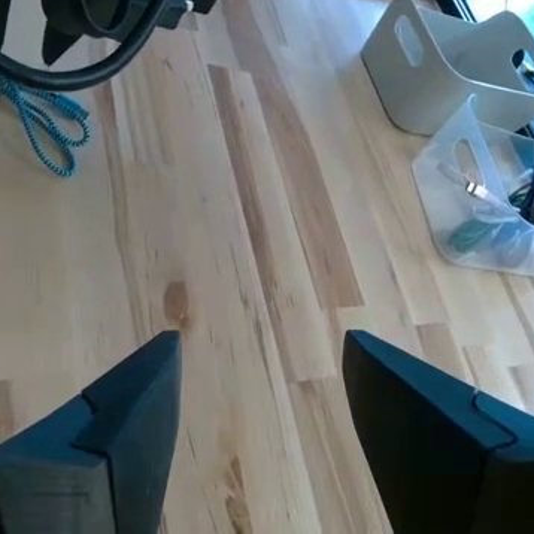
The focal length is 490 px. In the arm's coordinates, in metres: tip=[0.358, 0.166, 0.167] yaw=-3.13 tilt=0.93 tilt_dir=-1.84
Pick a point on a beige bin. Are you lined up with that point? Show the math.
Beige bin: at (439, 57)
Going straight down, the gripper lands at: (123, 456)
Offset right in the picture ~ 0.236 m
Offset up in the picture ~ 0.345 m
Picture right, in the arm's axes = (cos(yaw), sin(yaw)) = (cos(-3.13), sin(-3.13)) = (-1.000, -0.012)
Picture up, in the arm's axes = (-sin(yaw), cos(yaw)) = (0.012, -1.000)
Move = offset right * picture right + offset up * picture up = 0.236 * (-1.000, -0.012) + 0.345 * (0.012, -1.000) = (-0.232, -0.348) m
Target = tip + move = (0.358, 0.166) + (-0.232, -0.348) = (0.126, -0.182) m
Length of the move = sqrt((-0.232)**2 + (-0.348)**2) = 0.418 m
Lined up (within 0.02 m)? 0.418 >= 0.02, so no
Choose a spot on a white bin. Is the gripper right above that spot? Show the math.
White bin: at (485, 237)
Going straight down, the gripper lands at: (123, 456)
Offset right in the picture ~ 0.279 m
Offset up in the picture ~ 0.185 m
Picture right, in the arm's axes = (cos(yaw), sin(yaw)) = (cos(-3.13), sin(-3.13)) = (-1.000, -0.012)
Picture up, in the arm's axes = (-sin(yaw), cos(yaw)) = (0.012, -1.000)
Move = offset right * picture right + offset up * picture up = 0.279 * (-1.000, -0.012) + 0.185 * (0.012, -1.000) = (-0.277, -0.188) m
Target = tip + move = (0.358, 0.166) + (-0.277, -0.188) = (0.081, -0.022) m
Length of the move = sqrt((-0.277)**2 + (-0.188)**2) = 0.335 m
Lined up (within 0.02 m)? 0.335 >= 0.02, so no
